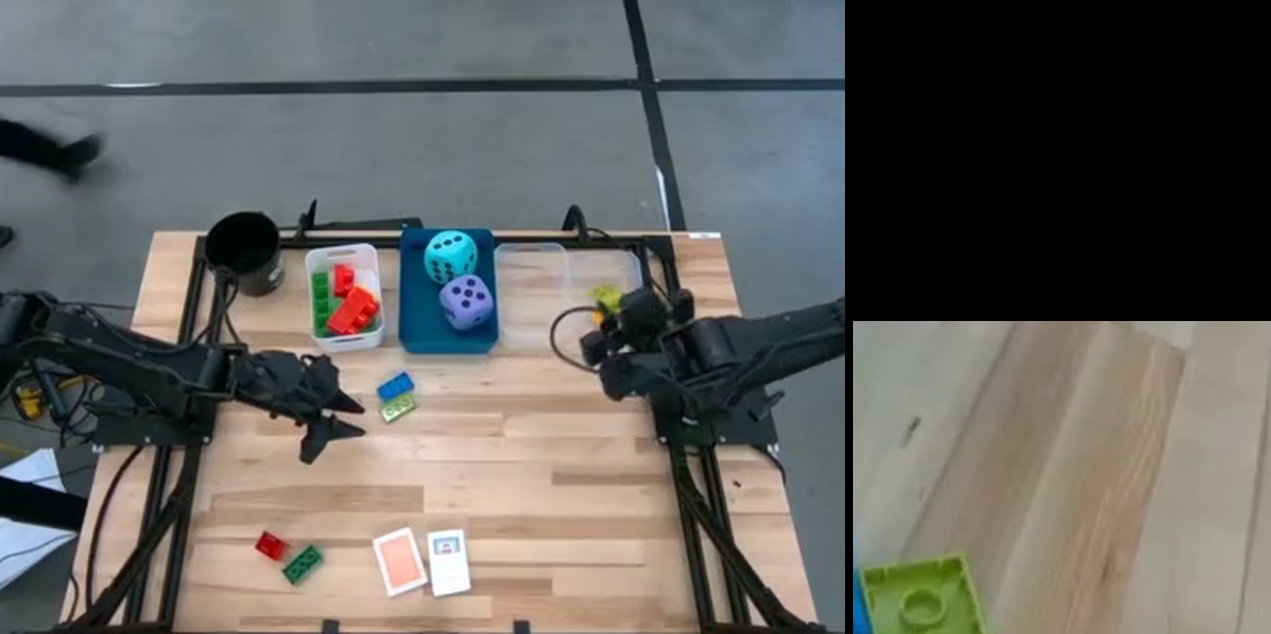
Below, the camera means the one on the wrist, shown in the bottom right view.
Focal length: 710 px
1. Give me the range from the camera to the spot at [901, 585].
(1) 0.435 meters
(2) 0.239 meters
2
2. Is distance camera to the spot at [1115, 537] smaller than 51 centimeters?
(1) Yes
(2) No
1
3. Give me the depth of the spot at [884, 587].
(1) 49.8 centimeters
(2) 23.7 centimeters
2
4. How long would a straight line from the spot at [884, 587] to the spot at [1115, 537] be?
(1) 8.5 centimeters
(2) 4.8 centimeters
1
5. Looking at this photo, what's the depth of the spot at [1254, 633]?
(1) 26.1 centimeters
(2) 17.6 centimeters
1
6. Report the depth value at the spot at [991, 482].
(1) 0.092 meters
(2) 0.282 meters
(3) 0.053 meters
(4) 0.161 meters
2
